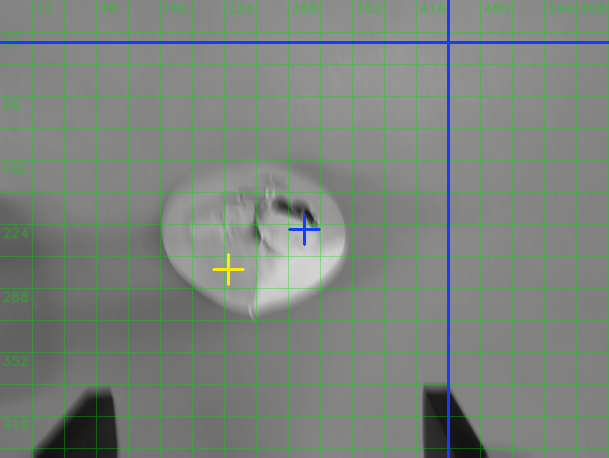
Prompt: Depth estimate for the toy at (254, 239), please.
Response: 47.3 centimetres.

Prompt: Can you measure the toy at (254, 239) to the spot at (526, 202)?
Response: 34.3 centimetres.

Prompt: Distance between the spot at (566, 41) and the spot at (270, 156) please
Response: 36.3 centimetres.

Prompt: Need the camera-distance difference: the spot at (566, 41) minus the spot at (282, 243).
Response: 14.1 centimetres.

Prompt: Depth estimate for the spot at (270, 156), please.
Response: 61.0 centimetres.

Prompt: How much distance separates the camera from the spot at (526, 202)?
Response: 62.0 centimetres.

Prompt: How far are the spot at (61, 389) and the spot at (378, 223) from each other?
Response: 44.5 centimetres.

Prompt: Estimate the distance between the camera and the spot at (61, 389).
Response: 65.9 centimetres.

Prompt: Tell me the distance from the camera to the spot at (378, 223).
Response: 62.4 centimetres.

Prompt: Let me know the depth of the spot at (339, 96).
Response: 59.8 centimetres.

